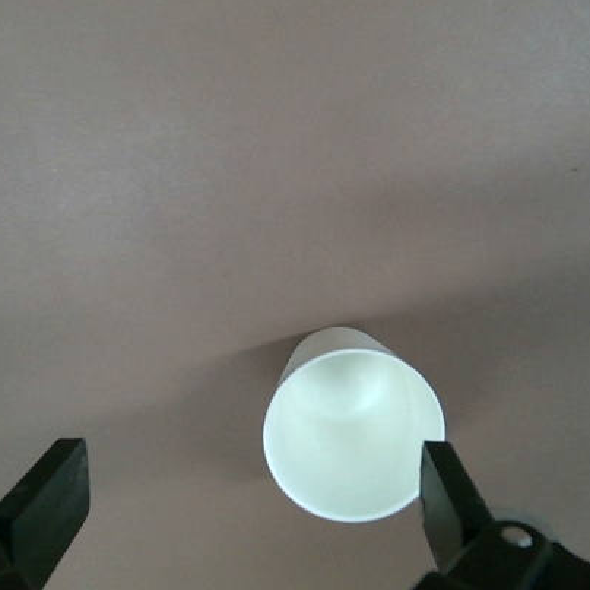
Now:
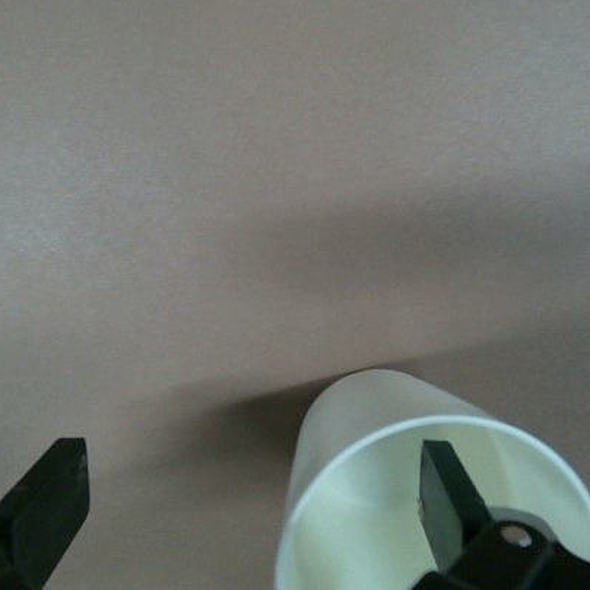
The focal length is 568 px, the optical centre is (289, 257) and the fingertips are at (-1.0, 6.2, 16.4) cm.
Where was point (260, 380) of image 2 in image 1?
[259, 335]
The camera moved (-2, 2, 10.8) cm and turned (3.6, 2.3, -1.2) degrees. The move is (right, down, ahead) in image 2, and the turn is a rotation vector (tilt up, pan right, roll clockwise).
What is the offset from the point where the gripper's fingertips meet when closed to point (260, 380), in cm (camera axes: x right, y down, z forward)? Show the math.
Same point in image 1: (259, 335)
Lens distortion: small
Corrected for the turn = (259, 335) rotated by (-3.6, -2.3, 1.2) degrees = (234, 371)
Disparity in x = 234 − 260 = -26 px
Pixels from centre = 234 − 289 = -55 px
Depth = (focal length × move right − pixels from centre × move ahead) ÷ disparity = (568 × (-2) − (-55) × 10.8) ÷ (-26) = (-1136 − (-594)) ÷ (-26) = -542 ÷ (-26) = 20.8 cm
Right of the camera = (x − centre x) × depth ÷ focal length = (260 − 289) × 20.8 ÷ 568 = -1.1 cm
Down from the camera = (y − centre y) × depth ÷ focal length = (380 − 257) × 20.8 ÷ 568 = 4.5 cm
Offset = (right, down, depth) − fingertips = (-1.1, 4.5, 20.8) − (-1.0, 6.2, 16.4) = (-0.1, -1.7, 4.4) cm
Between the fingers? no
